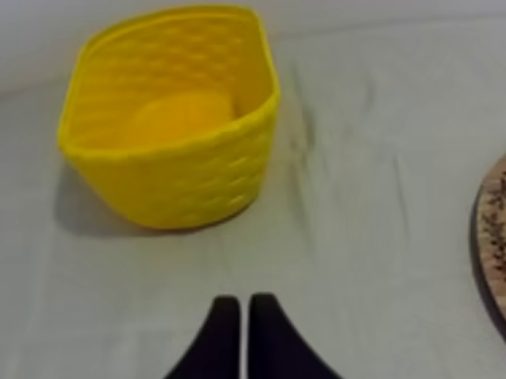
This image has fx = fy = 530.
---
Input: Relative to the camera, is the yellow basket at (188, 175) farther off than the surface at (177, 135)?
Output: no
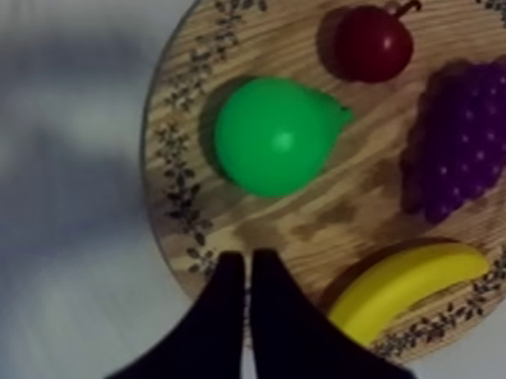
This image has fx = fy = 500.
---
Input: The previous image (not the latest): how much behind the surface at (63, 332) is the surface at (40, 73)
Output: about 262 mm
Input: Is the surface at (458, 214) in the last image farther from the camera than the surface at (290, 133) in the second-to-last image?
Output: no
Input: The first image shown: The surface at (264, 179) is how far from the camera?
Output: about 521 mm
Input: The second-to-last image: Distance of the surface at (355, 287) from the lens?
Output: about 422 mm
